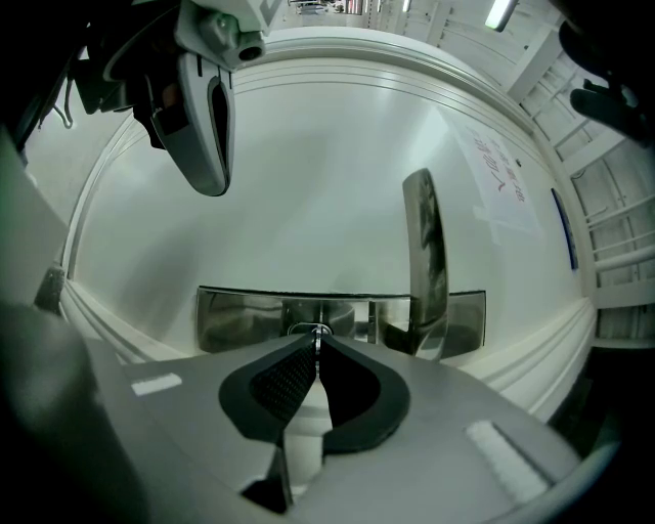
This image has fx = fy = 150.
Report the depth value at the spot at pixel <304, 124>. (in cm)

I'd say 19.3 centimetres.

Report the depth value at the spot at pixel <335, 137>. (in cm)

I'd say 18.5 centimetres.

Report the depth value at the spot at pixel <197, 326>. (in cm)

I'd say 13.1 centimetres.

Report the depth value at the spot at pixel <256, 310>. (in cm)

I'd say 13.1 centimetres.

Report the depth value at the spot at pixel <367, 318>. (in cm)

I'd say 12.5 centimetres.

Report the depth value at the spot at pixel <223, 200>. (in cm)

I'd say 16.6 centimetres.

